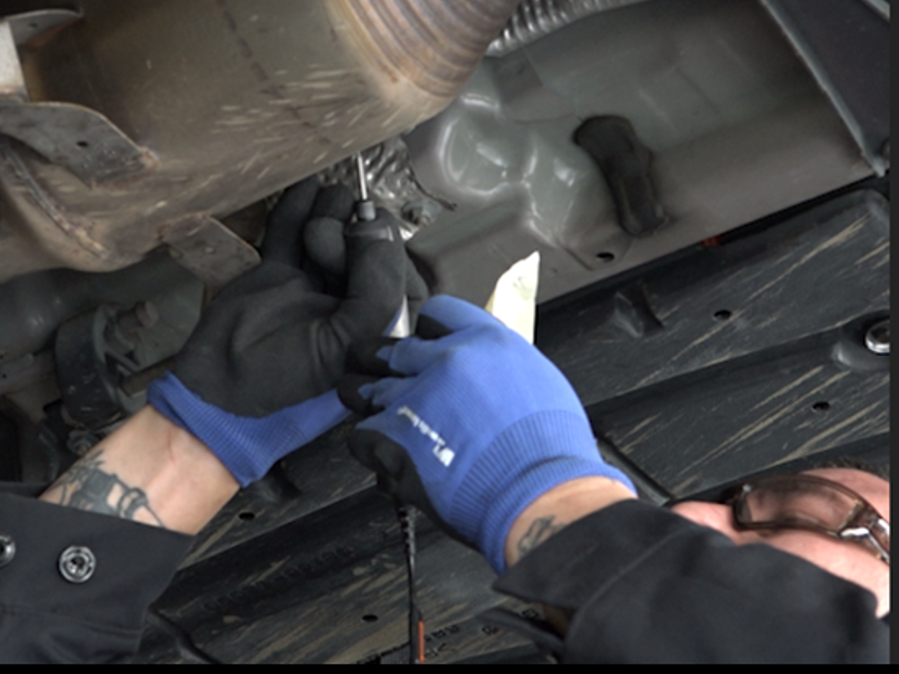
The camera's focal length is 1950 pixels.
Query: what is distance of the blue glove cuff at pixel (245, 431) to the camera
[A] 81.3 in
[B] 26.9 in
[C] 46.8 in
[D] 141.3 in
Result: C
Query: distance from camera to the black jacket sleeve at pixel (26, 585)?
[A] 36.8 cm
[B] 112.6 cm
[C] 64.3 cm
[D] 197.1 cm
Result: B
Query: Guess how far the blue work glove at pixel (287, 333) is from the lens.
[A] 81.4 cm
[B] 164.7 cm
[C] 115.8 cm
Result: C
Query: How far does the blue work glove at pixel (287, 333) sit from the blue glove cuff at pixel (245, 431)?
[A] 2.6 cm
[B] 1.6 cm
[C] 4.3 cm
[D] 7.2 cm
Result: D
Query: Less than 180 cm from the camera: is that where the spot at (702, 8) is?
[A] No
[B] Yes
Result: B
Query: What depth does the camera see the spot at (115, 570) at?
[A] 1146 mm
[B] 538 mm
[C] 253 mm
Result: A
